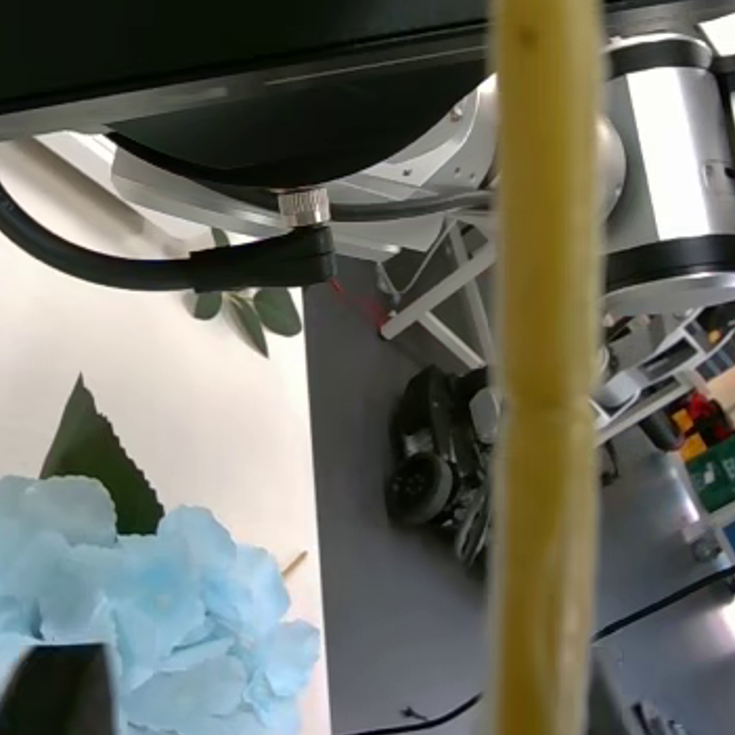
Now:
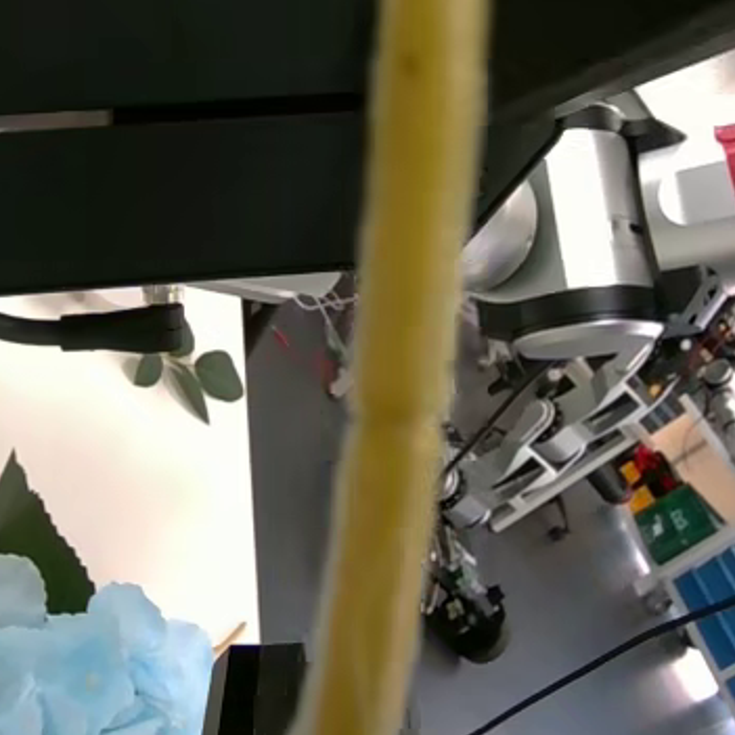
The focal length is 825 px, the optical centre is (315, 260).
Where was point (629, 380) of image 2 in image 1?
[687, 325]
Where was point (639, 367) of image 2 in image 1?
[699, 313]
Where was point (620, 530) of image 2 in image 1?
[671, 477]
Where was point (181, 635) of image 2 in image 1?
[249, 559]
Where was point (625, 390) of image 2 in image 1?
[683, 336]
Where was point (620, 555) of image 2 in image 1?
[670, 502]
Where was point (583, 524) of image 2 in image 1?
[633, 470]
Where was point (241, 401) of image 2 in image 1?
[300, 336]
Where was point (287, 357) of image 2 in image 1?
[338, 298]
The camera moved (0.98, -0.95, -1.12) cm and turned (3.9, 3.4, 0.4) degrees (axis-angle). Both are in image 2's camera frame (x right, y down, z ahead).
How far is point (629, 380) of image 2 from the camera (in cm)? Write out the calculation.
Match in image 1: (687, 325)
Lens distortion: small
Corrected for the turn = (687, 325) rotated by (-3.9, -3.4, -0.4) degrees = (633, 377)
Shift in x = 633 - 629 = 4 px, too small to triangulate
Depth ≈ 227.3 cm
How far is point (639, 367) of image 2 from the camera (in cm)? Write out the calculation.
Match in image 1: (699, 313)
Lens distortion: small
Corrected for the turn = (699, 313) rotated by (-3.9, -3.4, -0.4) degrees = (644, 365)
Shift in x = 644 - 639 = 5 px, too small to triangulate
Depth ≈ 227.6 cm
